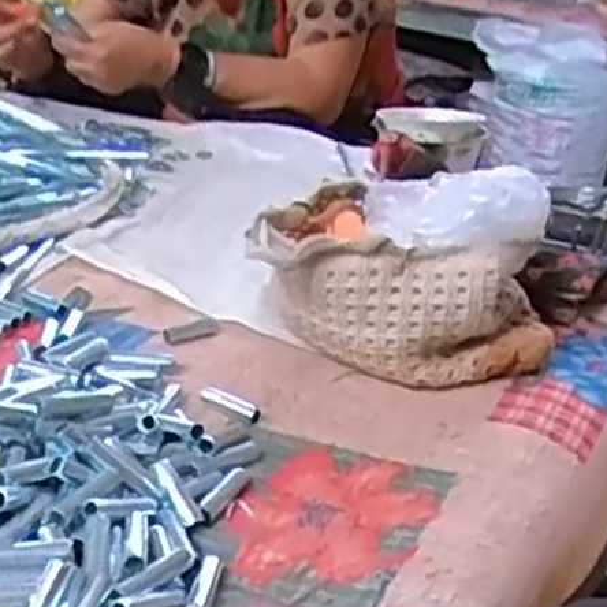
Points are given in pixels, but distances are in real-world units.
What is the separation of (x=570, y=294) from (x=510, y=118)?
5.603 feet

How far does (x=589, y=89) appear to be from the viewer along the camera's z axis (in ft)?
7.81

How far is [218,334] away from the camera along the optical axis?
2.379ft

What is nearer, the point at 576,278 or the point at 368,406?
the point at 368,406

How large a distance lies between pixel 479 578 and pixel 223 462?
0.571 feet

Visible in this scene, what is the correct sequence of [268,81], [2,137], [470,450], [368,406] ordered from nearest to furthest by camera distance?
[470,450] < [368,406] < [2,137] < [268,81]

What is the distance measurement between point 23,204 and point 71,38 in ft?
1.24

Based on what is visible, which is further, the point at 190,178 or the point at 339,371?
the point at 190,178

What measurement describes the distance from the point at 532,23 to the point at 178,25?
1394 mm

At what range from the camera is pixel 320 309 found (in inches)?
26.04

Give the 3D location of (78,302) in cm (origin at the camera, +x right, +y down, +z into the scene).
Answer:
(-17.3, 0.1, 77.2)

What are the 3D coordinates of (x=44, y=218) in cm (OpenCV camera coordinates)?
(-22.3, -7.2, 87.4)

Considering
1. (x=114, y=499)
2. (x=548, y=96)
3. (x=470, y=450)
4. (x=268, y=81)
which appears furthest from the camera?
(x=548, y=96)

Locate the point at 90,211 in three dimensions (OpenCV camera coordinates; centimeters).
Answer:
(-19.3, -8.2, 92.1)

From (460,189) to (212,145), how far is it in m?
0.51

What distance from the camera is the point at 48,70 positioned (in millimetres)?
1293

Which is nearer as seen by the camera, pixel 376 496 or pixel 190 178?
pixel 376 496

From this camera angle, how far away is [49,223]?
87.6 cm

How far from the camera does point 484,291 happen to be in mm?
641

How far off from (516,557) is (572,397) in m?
0.19

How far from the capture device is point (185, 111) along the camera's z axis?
49.52 inches

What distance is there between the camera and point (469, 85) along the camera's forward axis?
2.46 meters

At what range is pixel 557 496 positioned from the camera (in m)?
0.57
